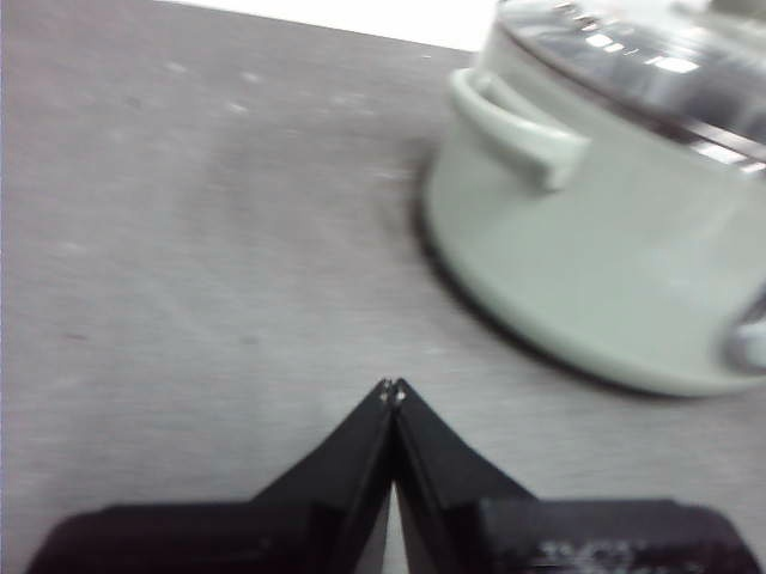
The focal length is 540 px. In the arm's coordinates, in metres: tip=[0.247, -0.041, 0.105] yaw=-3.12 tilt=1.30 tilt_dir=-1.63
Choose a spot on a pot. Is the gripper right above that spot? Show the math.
Pot: pixel (599, 250)
Where the gripper would land: below the picture
Error right in the picture ≈ 0.095 m
Error up in the picture ≈ 0.111 m
Picture right, in the arm's axes = (cos(yaw), sin(yaw)) = (cos(-3.12), sin(-3.12)) = (-1.000, -0.022)
Picture up, in the arm's axes = (-sin(yaw), cos(yaw)) = (0.022, -1.000)
Move = error right · picture right + error up · picture up = 0.095 · (-1.000, -0.022) + 0.111 · (0.022, -1.000) = (-0.093, -0.113) m
Target = tip + move = (0.247, -0.041) + (-0.093, -0.113) = (0.154, -0.154) m
Distance to move = √((-0.093)² + (-0.113)²) = 0.146 m
Lined up (within 0.02 m)? 0.146 ≥ 0.02, so no
